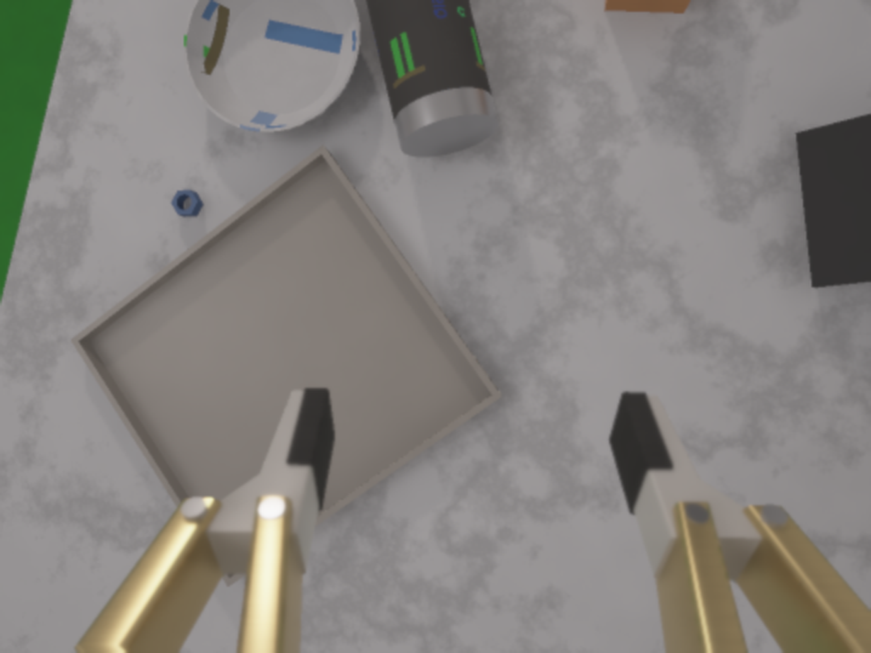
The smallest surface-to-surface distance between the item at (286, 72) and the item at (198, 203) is 5 centimetres.
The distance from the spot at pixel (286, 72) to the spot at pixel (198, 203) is 10 centimetres.
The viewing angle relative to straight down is 8°.
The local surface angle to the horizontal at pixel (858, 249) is 34°.
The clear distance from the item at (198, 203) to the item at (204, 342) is 2 centimetres.
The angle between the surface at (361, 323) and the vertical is 90°.
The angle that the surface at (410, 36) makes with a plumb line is 76°.
